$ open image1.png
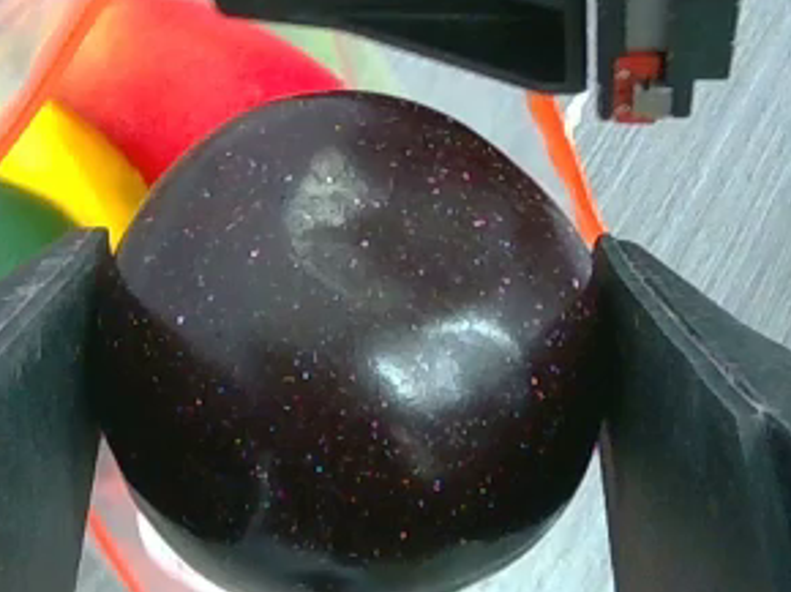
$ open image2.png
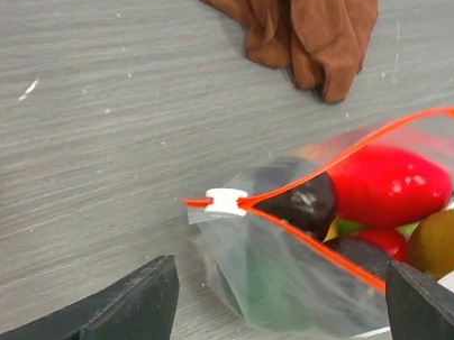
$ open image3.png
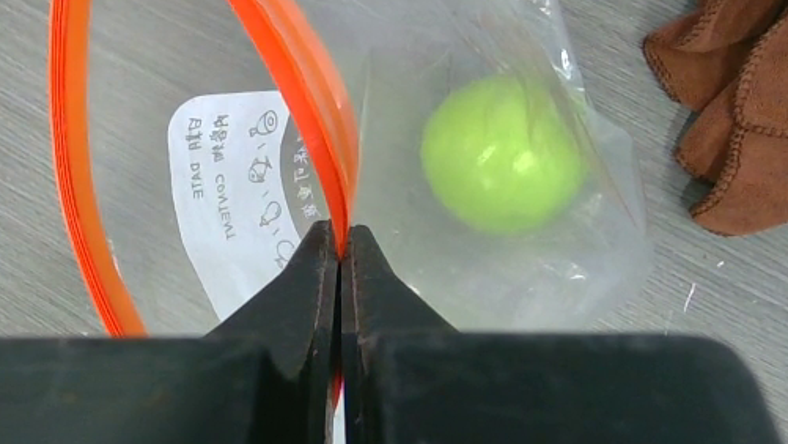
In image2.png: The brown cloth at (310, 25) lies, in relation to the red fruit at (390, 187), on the left side of it in the image.
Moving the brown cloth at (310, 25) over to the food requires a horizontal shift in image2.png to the right.
